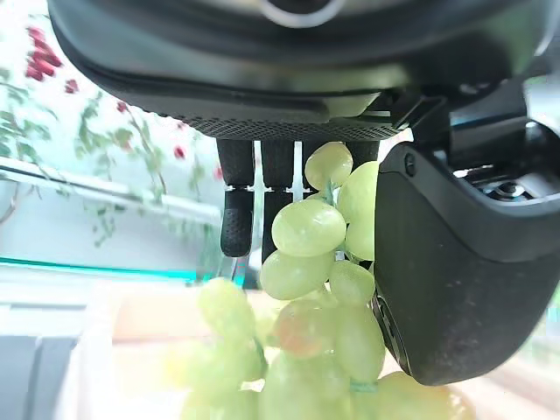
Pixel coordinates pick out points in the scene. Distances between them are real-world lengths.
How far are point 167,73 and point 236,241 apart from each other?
103mm

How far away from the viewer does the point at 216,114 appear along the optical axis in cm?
6.3

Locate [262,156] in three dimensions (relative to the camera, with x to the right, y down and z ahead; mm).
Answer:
(-17, -34, 142)

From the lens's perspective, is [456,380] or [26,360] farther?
[26,360]

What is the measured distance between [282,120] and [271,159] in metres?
0.075

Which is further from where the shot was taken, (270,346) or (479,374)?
(270,346)

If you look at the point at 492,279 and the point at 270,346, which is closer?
the point at 492,279

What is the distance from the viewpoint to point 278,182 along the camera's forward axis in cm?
14.9

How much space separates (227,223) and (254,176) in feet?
0.100

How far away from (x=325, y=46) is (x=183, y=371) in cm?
14.1

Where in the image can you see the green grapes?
(317, 263)

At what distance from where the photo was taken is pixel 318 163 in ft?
0.427

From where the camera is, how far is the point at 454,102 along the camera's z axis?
0.052 m

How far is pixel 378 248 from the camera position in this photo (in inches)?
3.29

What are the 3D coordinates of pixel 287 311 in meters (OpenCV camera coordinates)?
(-0.002, 0.035, 0.100)

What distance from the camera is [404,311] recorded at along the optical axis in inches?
2.98

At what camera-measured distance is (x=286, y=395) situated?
9.2 centimetres

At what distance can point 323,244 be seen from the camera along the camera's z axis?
0.098m
